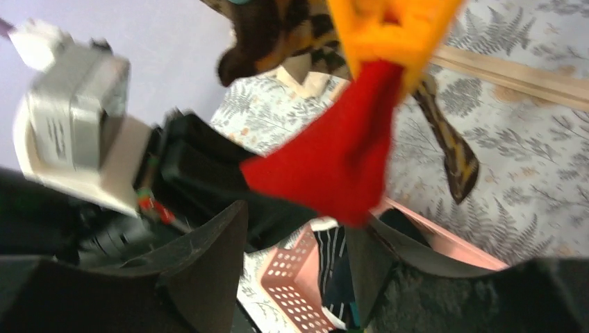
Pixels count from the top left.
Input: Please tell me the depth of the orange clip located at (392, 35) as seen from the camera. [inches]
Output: 2.2 in.
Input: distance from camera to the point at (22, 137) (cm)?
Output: Somewhere near 11.8 cm.
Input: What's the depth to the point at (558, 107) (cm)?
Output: 36.5 cm, roughly.
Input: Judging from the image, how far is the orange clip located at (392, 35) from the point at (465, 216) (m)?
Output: 0.398 m
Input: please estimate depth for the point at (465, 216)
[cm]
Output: Roughly 38.9 cm.
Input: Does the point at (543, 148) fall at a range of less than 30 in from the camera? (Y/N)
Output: Y
